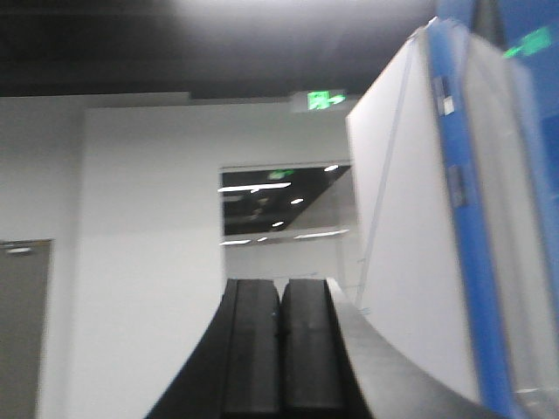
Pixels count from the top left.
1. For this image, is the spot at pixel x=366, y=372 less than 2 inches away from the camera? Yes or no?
no
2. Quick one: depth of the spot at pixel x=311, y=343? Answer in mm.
about 91 millimetres
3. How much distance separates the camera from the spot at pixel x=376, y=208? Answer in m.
about 1.470 metres
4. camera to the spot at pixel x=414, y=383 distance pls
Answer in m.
about 0.075 metres
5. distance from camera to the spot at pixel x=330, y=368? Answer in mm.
about 85 millimetres
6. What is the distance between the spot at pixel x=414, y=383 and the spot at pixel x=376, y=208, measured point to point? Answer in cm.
about 142.8 centimetres
